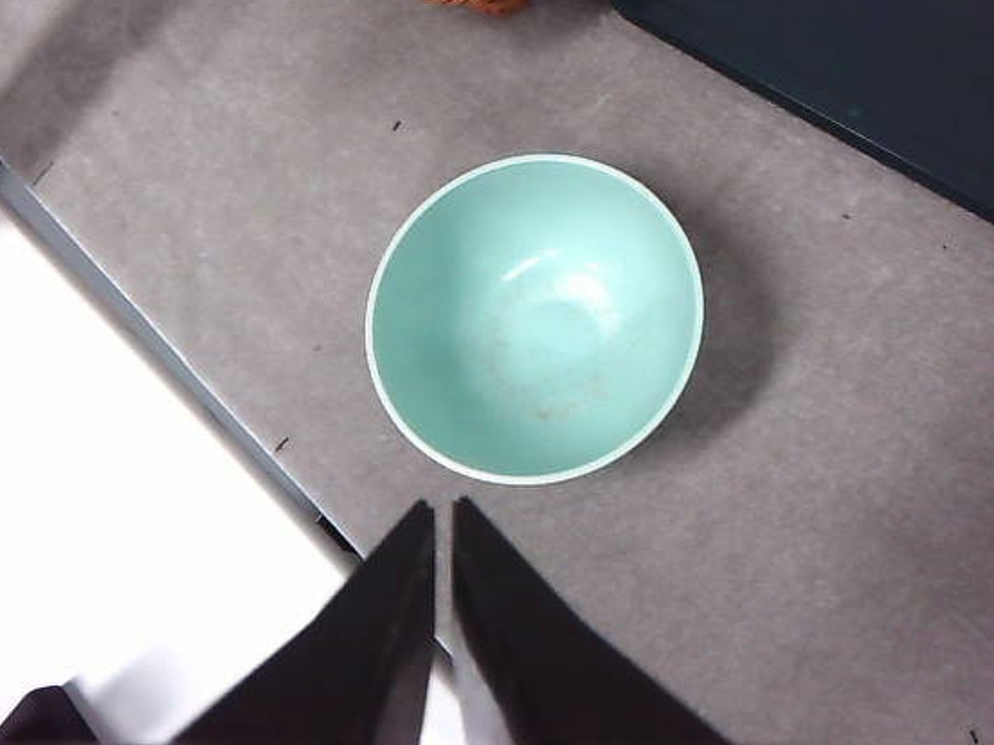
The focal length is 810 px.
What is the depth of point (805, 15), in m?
0.33
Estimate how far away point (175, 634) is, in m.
0.35
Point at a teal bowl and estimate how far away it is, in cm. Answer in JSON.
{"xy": [533, 317], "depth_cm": 33.6}
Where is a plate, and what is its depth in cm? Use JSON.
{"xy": [858, 29], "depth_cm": 32.0}
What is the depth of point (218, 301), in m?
0.39
